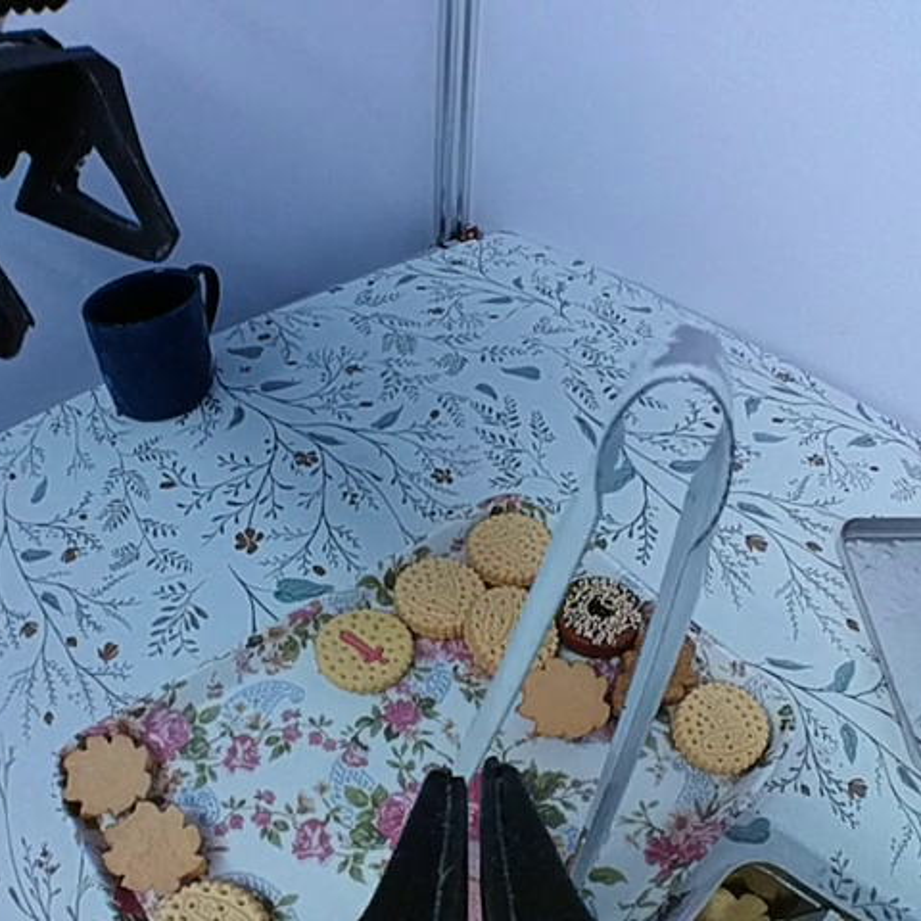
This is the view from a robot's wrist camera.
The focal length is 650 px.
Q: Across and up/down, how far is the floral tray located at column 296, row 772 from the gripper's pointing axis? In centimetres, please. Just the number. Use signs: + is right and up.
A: -7.4, -14.9
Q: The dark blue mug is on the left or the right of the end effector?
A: left
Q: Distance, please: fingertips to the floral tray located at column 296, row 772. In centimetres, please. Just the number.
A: 20.1
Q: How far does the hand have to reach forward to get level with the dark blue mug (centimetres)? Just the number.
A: 33.8
